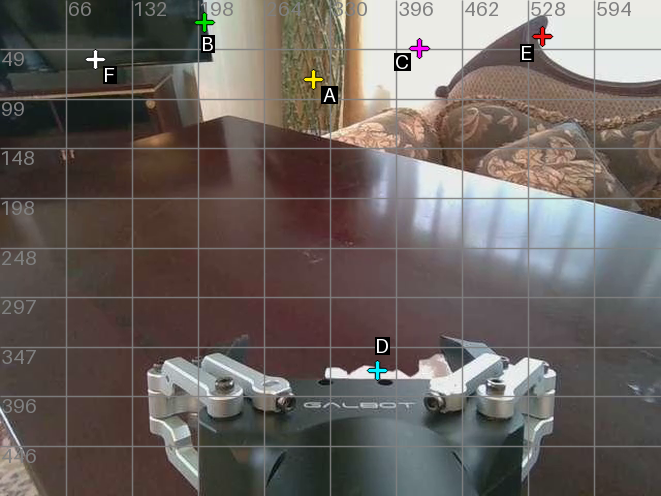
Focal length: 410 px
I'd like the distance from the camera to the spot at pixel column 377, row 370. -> Depth: 23 cm.
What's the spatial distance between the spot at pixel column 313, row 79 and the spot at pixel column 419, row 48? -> About 74 cm apart.
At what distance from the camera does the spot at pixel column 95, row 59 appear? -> It's roughly 192 cm from the lens.
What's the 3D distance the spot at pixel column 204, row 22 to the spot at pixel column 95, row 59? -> I get 55 cm.
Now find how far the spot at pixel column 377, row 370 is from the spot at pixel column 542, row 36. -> Best guess: 161 cm.
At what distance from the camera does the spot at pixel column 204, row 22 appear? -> Roughly 199 cm.
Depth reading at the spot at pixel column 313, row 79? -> 195 cm from the camera.
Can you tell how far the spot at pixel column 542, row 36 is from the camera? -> About 140 cm.
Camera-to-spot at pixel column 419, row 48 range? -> About 227 cm from the camera.
